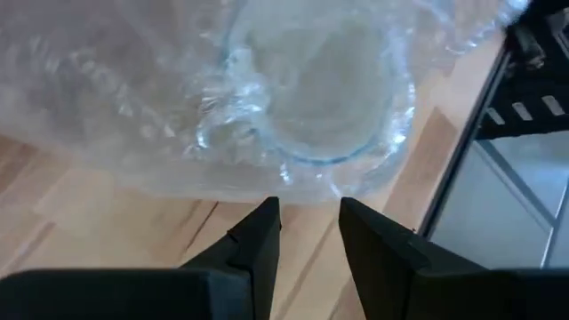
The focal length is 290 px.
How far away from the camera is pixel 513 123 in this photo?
510 millimetres

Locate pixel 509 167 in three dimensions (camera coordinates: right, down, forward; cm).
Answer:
(128.6, 2.9, 164.2)

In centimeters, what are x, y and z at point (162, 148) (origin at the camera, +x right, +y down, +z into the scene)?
(-8.5, -0.9, 19.7)

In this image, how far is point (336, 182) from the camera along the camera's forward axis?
0.25 metres

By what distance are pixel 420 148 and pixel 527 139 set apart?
76.78 inches

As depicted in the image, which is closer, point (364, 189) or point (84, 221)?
point (84, 221)

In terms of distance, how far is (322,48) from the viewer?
0.25 m

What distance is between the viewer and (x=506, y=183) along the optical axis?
1.62 metres

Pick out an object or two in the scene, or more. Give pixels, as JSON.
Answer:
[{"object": "clear mug", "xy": [324, 90]}]

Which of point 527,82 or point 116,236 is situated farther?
point 527,82

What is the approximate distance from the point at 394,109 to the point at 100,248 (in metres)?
0.27

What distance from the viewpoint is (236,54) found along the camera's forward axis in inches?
8.74

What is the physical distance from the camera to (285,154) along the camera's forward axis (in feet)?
0.76

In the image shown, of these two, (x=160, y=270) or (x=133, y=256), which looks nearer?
(x=160, y=270)

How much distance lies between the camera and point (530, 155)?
5.669 ft

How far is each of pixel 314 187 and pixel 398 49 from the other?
0.17 metres

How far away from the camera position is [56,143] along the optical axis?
17.2 centimetres

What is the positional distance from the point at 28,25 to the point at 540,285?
0.25 m
